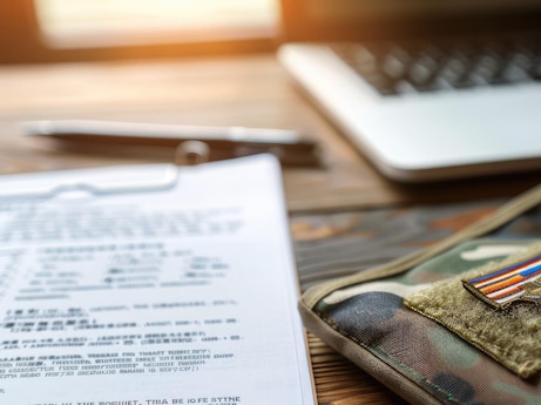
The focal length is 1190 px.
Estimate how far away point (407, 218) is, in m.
0.470
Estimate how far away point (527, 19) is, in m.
0.682
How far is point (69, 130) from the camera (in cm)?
54.0
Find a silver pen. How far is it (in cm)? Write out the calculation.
Location: (180, 134)
Endpoints: (20, 125), (316, 146)
Apparent span = sqrt((316 - 20)^2 + (146 - 125)^2) = 297 px
Actual span: about 13.3 cm
Distance = focal length * actual span / apparent span = 1190 * 13.3 / 297 = 53.3 cm
